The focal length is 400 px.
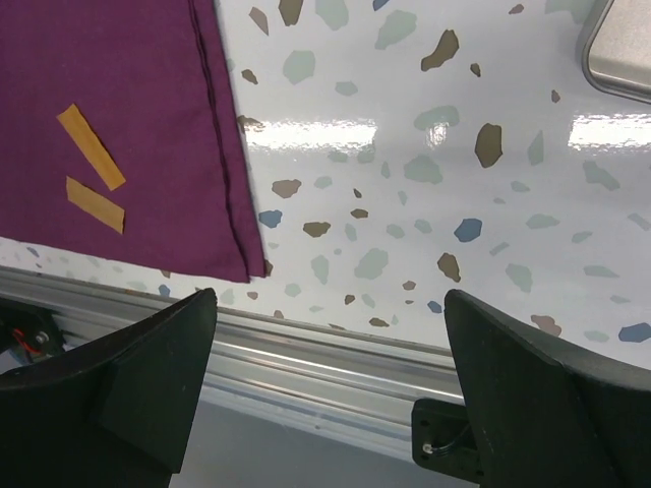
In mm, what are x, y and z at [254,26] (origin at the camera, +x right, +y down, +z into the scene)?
(-39, -112, 198)

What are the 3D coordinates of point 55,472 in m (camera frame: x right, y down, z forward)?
(-0.047, 0.037, 0.066)

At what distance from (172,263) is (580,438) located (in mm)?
300

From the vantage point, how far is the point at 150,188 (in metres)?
0.28

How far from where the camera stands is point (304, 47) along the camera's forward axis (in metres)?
0.20

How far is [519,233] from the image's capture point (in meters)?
0.20

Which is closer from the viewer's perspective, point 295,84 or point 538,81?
point 538,81

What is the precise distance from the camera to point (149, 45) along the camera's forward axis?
0.732 feet

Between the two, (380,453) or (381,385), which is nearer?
(381,385)

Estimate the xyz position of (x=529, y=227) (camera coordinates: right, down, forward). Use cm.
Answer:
(9.7, -1.2, 19.8)

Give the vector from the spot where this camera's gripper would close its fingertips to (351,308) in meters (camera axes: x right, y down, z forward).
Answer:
(0.013, 0.021, 0.121)

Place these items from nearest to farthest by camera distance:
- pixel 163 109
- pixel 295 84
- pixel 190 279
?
pixel 295 84 < pixel 163 109 < pixel 190 279

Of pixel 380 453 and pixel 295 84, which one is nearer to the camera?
pixel 295 84

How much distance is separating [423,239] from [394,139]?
2.27 inches

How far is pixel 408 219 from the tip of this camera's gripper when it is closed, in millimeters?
90

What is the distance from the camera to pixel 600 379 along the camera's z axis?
6.7 cm

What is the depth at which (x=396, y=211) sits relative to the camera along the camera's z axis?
0.726 feet

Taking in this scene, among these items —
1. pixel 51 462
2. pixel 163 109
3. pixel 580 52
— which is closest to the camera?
pixel 51 462

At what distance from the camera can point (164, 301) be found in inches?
13.83

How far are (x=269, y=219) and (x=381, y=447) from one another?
215mm

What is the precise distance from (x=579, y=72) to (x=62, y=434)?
0.653 feet

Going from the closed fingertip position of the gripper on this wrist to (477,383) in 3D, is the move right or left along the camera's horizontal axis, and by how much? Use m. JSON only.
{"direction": "right", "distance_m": 0.043}

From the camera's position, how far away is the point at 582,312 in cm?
21.0

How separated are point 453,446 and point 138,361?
0.26 metres

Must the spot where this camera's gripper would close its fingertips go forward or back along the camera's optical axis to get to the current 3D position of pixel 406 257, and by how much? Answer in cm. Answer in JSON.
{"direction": "forward", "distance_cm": 8.4}

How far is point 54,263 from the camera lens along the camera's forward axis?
1.280 feet
